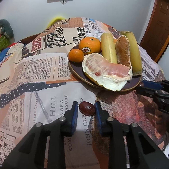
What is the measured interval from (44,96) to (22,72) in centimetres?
10.4

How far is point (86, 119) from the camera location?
0.11 metres

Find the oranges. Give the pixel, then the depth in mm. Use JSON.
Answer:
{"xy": [90, 45], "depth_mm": 173}

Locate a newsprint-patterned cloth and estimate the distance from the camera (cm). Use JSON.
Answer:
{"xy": [37, 72], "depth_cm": 15.5}

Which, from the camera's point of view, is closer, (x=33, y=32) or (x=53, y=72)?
(x=53, y=72)

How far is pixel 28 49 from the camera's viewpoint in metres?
0.22

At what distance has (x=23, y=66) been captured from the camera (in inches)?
6.42

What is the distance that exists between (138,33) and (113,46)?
2.32 metres

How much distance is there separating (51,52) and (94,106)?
181mm

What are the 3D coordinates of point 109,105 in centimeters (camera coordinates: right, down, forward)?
(4.3, 3.6, 13.0)

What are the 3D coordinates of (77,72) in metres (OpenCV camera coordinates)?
(-0.012, -0.022, 0.150)

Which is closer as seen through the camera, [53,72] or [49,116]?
[49,116]

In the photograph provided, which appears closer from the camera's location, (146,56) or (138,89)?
(138,89)

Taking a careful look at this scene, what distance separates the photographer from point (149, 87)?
0.14m

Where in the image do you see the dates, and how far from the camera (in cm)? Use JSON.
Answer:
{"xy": [87, 108], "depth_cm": 11.4}

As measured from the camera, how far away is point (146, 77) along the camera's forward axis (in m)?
0.18

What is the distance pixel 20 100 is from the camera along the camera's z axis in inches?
4.26

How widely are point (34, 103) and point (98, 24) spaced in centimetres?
63.8

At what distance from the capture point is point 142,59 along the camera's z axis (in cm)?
24.8

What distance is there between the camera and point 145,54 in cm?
30.0
